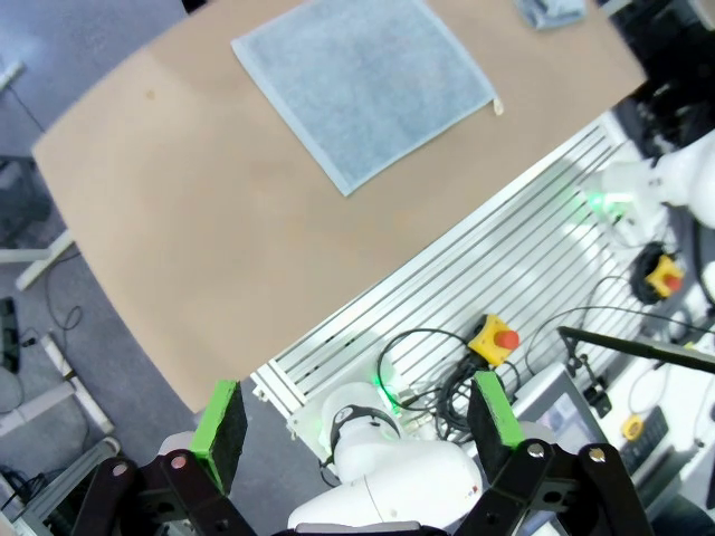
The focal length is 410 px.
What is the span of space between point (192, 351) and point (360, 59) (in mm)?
570

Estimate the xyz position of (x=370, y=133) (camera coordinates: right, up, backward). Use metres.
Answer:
(0.025, 0.237, -0.641)

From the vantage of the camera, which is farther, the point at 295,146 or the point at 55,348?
the point at 55,348

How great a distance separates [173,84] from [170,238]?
10.75 inches

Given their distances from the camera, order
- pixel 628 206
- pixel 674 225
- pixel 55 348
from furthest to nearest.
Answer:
pixel 55 348
pixel 674 225
pixel 628 206

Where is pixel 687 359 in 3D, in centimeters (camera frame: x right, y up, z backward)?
(50.2, -12.3, -45.6)

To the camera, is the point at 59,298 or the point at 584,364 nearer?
the point at 584,364

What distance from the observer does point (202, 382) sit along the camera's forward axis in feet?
2.081

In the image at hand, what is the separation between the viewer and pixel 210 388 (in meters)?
0.638

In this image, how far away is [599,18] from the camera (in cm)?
68.0

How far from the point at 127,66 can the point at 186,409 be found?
4.376 ft

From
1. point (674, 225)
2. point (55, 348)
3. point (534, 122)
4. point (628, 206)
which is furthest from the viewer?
point (55, 348)

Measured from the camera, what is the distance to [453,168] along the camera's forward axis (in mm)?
658

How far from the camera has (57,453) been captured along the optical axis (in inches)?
56.50

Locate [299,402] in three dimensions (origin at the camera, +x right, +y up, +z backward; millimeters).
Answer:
(-112, -254, -795)

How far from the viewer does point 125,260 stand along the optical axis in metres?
0.611

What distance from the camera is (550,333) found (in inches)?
33.20

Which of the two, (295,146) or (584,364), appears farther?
(584,364)

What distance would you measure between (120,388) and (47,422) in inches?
19.87

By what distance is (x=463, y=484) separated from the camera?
0.408 metres

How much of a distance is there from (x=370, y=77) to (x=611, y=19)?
2008mm

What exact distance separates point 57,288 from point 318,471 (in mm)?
1375

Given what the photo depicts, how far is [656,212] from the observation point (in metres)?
0.727
